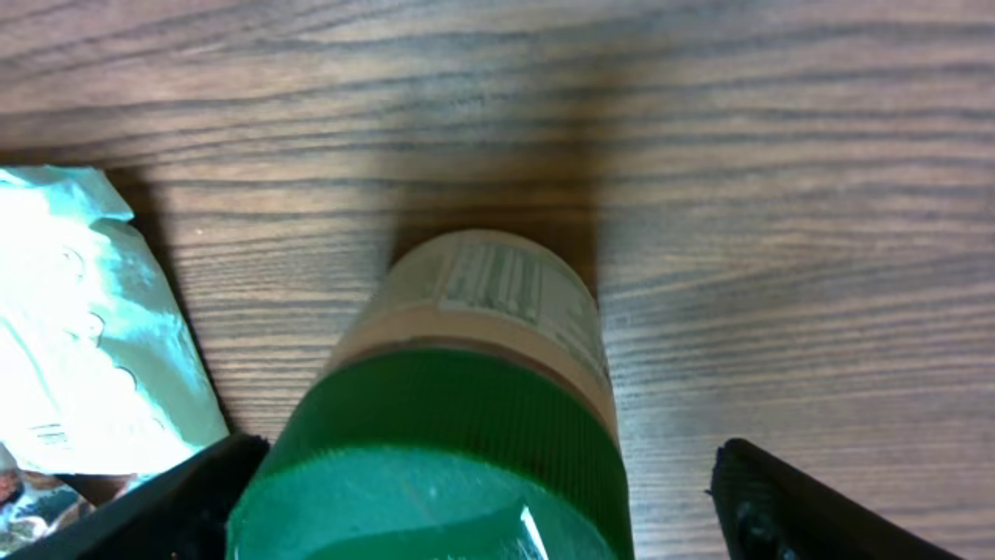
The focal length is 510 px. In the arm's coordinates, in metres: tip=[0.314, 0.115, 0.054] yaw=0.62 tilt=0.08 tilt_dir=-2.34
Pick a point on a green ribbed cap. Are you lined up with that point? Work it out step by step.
Green ribbed cap: at (440, 458)
Spot straight below the gripper: (511, 307)
Offset right in the image ~ -0.005 m
Offset up in the image ~ 0.023 m (as if seen from straight overhead; perspective puts the point's pixel below the landing spot)
Image right, in the arm's axes = (cos(yaw), sin(yaw)) = (cos(0.62), sin(0.62)) = (0.814, 0.581)
Image up, in the arm's axes = (-sin(yaw), cos(yaw)) = (-0.581, 0.814)
Move = offset right * image right + offset up * image up = -0.005 * (0.814, 0.581) + 0.023 * (-0.581, 0.814) = (-0.017, 0.016) m
Goal = tip + move = (0.314, 0.115) + (-0.017, 0.016) = (0.297, 0.131) m
Distance to move = sqrt((-0.017)**2 + 0.016**2) = 0.023 m
Lined up (within 0.02 m)? 0.023 >= 0.02, so no
